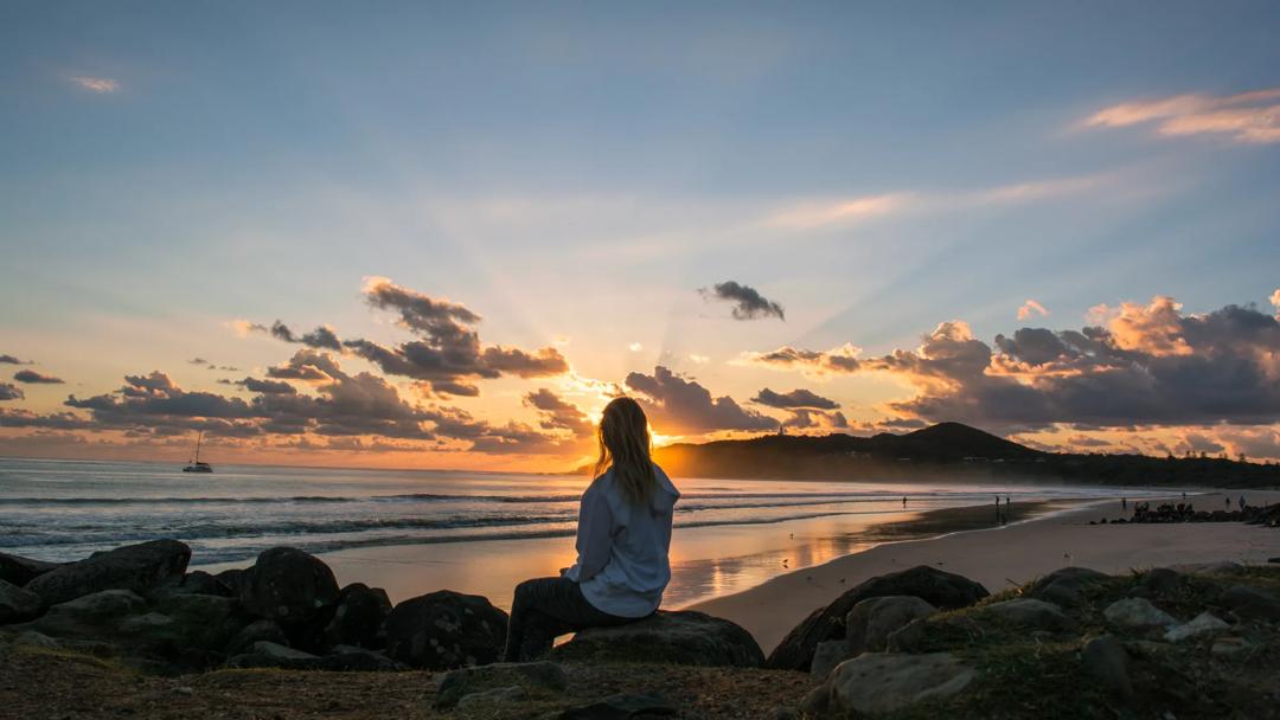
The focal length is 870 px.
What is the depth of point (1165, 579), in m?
5.06
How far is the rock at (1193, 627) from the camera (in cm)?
427.0
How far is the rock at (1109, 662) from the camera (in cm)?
390.4
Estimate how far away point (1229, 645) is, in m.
4.05
